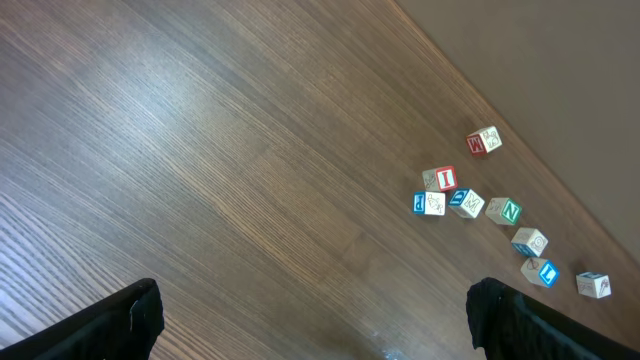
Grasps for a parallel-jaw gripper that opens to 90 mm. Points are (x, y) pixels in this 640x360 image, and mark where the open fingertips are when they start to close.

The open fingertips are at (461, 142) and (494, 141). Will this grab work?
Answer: Yes

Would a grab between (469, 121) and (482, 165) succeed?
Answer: Yes

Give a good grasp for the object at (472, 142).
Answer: [[464, 164], [491, 121]]

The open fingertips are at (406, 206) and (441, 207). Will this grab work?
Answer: Yes

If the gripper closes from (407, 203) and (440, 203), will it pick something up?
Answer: Yes

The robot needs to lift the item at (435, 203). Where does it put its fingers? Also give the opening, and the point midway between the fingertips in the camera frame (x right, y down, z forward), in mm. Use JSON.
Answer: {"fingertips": [[413, 185], [425, 223]], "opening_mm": 54, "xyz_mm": [135, 32, 450]}

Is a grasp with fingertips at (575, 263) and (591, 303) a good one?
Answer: Yes

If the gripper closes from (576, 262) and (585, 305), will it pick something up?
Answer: Yes

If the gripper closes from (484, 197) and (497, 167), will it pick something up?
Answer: No

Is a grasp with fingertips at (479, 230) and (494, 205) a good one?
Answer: No

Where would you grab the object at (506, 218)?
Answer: [[496, 192], [497, 230]]

